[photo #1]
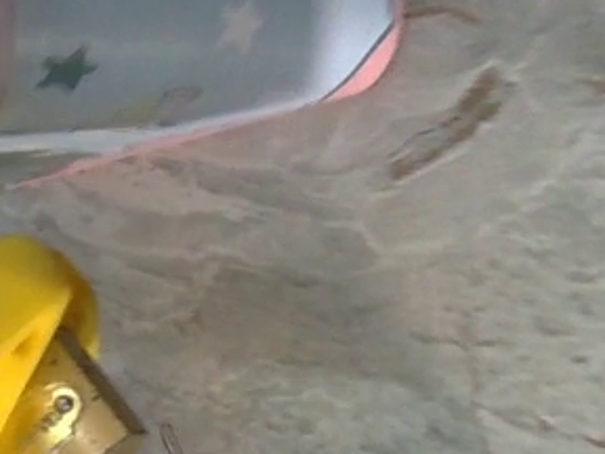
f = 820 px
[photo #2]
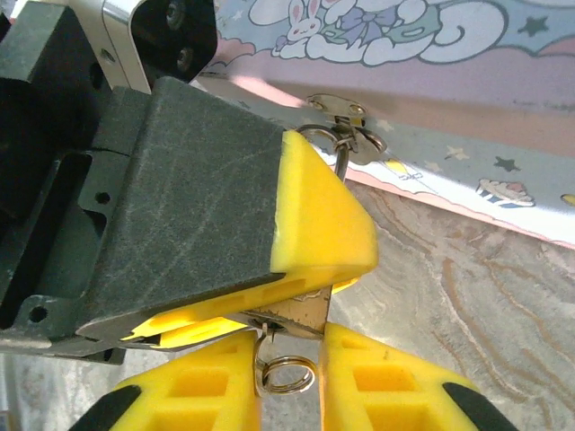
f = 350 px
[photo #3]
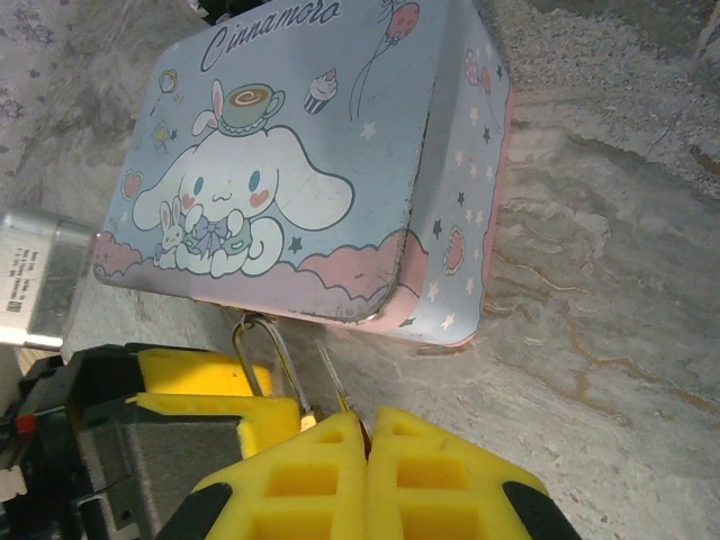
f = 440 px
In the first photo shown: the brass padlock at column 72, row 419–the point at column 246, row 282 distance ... 4.2 cm.
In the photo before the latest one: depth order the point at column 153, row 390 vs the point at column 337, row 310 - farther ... The point at column 337, row 310.
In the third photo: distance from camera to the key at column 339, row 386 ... 19.8 cm.
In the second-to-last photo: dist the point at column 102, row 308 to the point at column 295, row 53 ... 9.8 cm.
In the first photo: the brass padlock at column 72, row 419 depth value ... 13.7 cm.
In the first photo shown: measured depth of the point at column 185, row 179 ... 17.0 cm.
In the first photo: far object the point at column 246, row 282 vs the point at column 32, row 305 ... The point at column 246, row 282.
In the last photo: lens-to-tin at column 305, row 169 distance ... 14.5 cm.
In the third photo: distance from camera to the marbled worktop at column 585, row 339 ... 15.3 cm.
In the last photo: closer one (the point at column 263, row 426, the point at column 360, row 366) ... The point at column 263, row 426.
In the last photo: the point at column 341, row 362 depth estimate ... 20.8 cm.
